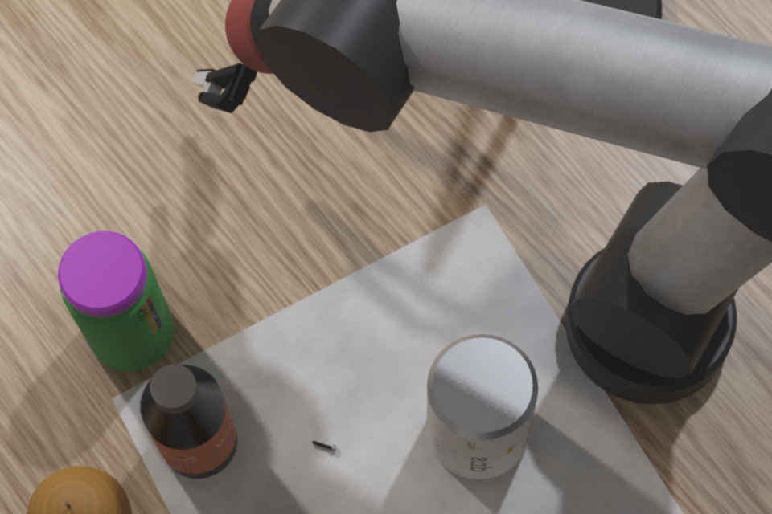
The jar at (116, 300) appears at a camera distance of 108 centimetres.
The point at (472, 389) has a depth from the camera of 107 centimetres.
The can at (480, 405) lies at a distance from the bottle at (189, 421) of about 19 centimetres.
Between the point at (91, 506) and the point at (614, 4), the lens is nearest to the point at (91, 506).
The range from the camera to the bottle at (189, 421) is 107 centimetres.
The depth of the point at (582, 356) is 116 centimetres.
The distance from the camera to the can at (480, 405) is 106 centimetres.
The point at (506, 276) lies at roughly 122 centimetres from the camera.
